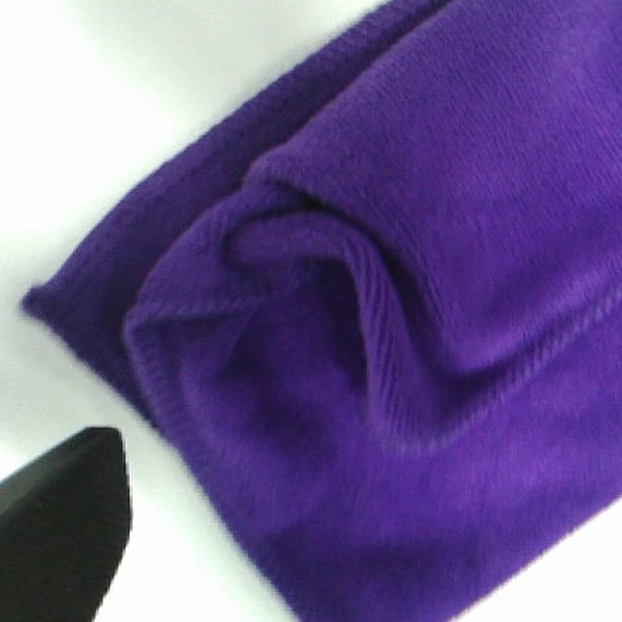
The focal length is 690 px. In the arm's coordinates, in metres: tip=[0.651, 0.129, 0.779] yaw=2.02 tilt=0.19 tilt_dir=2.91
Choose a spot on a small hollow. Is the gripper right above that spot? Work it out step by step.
Small hollow: pixel (322, 288)
Where the gripper would land: (366, 378)
Error right in the picture: about -0.010 m
Error up in the picture: about 0.019 m
Picture right, in the arm's axes = (cos(yaw), sin(yaw)) = (cos(2.02), sin(2.02)) = (-0.434, 0.901)
Picture up, in the arm's axes = (-sin(yaw), cos(yaw)) = (-0.901, -0.434)
Move = error right * picture right + error up * picture up = -0.010 * (-0.434, 0.901) + 0.019 * (-0.901, -0.434) = (-0.013, -0.017) m
Goal = tip + move = (0.651, 0.129) + (-0.013, -0.017) = (0.638, 0.112) m
Distance to move = sqrt((-0.013)^2 + (-0.017)^2) = 0.021 m
Lined up (within 0.02 m)? 0.021 >= 0.02, so no
